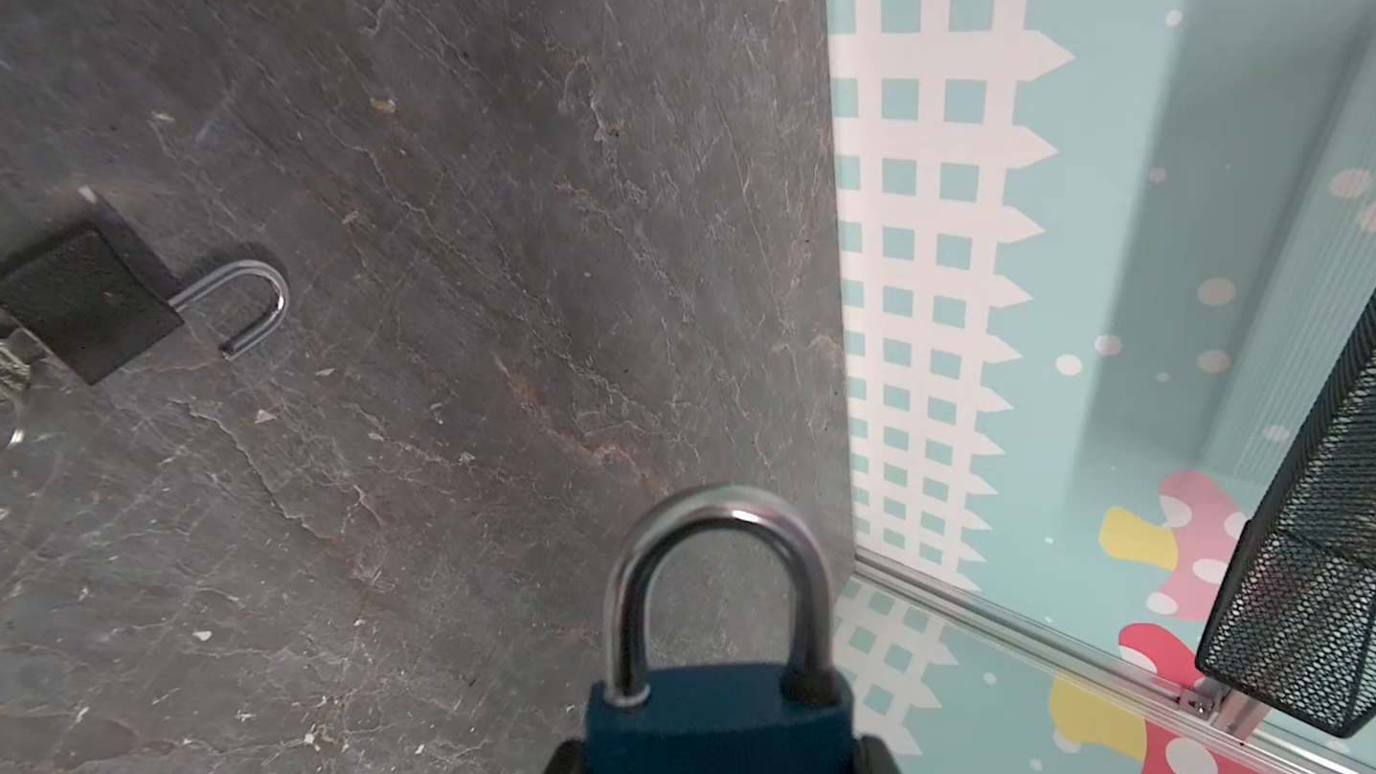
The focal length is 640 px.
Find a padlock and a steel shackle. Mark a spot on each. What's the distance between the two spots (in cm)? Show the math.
Padlock: at (719, 748), depth ≈ 7.9 cm
Steel shackle: at (712, 509), depth ≈ 8.1 cm
Difference in the image plane ≈ 2.7 cm
Depth difference = 8.1 - 7.9 = 0.2 cm
Total distance = √(difference in the image plane² + depth difference²) = √(2.7² + 0.2²) = 2.7 cm
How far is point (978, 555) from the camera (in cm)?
79.3
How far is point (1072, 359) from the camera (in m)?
0.563
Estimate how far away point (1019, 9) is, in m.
0.428
